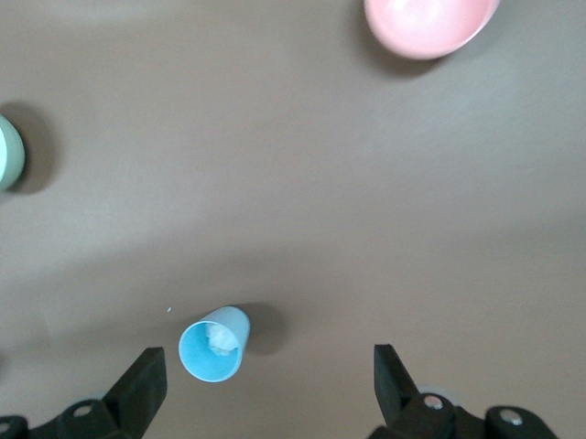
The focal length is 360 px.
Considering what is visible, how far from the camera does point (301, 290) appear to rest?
0.47m

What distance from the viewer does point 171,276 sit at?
493mm

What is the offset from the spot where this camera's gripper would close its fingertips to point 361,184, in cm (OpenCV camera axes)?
(9.4, -10.6, 28.4)

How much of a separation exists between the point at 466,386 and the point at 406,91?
0.39 metres

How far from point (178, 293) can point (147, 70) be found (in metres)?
0.30

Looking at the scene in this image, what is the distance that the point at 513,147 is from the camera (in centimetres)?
42.1

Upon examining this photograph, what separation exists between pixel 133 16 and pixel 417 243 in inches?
18.50

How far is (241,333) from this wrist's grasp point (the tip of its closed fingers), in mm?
286

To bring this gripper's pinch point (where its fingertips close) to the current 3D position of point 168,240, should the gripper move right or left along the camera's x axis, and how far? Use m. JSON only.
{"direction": "left", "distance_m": 0.164}

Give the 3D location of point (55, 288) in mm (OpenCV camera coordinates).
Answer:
(-350, 99, 513)

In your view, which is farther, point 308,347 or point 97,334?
point 97,334

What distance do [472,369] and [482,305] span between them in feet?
0.28

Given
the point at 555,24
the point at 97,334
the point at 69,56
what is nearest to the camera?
the point at 555,24

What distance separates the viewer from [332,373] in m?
0.48

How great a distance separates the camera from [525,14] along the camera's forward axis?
15.84 inches

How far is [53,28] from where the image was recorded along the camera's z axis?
46.6 centimetres

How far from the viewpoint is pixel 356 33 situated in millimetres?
424

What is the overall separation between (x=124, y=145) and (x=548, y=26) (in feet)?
1.77

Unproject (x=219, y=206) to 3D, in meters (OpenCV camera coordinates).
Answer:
(-0.101, -0.020, 0.473)

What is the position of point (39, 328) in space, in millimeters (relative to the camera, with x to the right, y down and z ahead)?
(-381, 161, 524)

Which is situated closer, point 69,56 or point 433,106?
point 433,106

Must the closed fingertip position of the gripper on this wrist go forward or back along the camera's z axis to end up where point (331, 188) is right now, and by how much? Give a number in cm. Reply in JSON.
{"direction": "forward", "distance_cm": 28.9}

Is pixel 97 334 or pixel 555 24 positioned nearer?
pixel 555 24

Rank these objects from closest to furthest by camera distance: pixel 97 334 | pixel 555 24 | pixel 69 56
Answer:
pixel 555 24
pixel 69 56
pixel 97 334

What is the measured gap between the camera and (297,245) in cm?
46.7

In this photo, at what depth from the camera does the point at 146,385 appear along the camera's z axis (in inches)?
5.05

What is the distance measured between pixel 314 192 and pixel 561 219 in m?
0.30
